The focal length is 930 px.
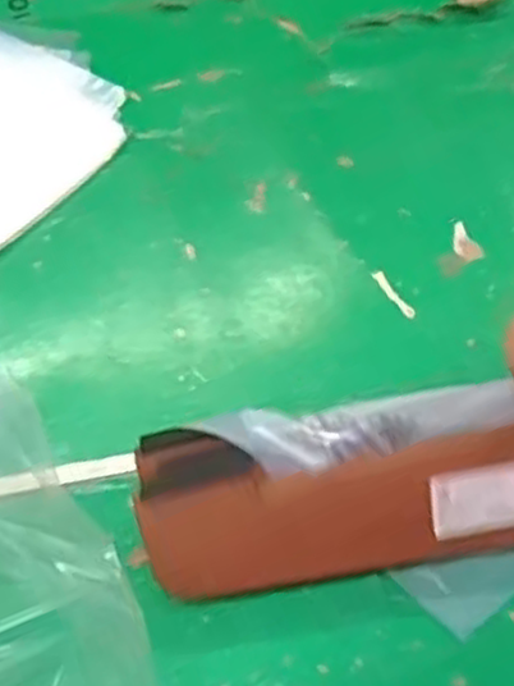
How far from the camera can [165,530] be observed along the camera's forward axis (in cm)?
44.2

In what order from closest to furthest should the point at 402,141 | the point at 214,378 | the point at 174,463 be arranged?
the point at 174,463, the point at 214,378, the point at 402,141

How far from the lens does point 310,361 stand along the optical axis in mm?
500

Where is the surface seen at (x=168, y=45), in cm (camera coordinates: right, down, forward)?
(-5.7, -19.2, 60.9)

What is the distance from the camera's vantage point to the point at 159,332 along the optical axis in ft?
1.661

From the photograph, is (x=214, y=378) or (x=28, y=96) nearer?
(x=214, y=378)

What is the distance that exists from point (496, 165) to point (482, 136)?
0.077 ft

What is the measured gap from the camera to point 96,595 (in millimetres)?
440

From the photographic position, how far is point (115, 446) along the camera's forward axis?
0.474 metres

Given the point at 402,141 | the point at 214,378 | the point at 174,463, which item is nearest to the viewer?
the point at 174,463

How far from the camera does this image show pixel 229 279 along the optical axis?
0.522m

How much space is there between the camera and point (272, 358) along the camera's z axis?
499mm

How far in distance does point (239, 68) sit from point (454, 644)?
375mm

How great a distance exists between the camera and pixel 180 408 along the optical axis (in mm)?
485

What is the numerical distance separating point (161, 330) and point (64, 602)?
5.87 inches

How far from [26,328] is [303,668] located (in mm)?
230

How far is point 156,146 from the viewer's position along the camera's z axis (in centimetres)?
56.7

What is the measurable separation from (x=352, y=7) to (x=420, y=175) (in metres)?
0.148

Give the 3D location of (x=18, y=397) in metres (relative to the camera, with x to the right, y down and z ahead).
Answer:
(-0.121, 0.028, 0.483)

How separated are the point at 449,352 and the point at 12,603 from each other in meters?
0.256

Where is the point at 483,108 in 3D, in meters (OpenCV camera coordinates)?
(0.145, -0.149, 0.585)

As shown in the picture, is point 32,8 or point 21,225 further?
point 32,8
